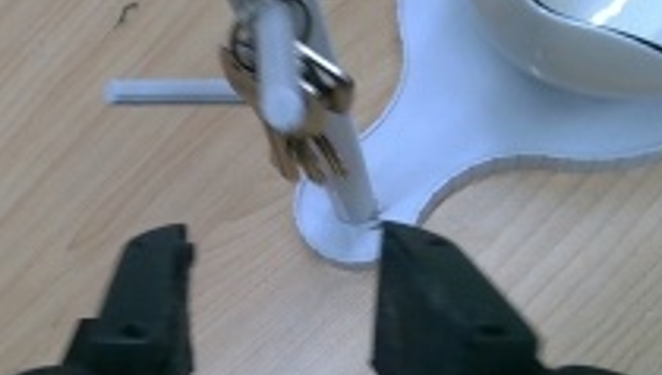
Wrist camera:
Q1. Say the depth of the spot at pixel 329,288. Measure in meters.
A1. 0.328 m

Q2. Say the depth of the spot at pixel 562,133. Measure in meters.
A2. 0.325 m

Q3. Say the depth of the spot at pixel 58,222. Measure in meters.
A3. 0.360 m

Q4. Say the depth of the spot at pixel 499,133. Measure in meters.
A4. 0.329 m

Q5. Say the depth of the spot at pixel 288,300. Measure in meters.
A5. 0.329 m

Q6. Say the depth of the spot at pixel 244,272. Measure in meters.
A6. 0.336 m

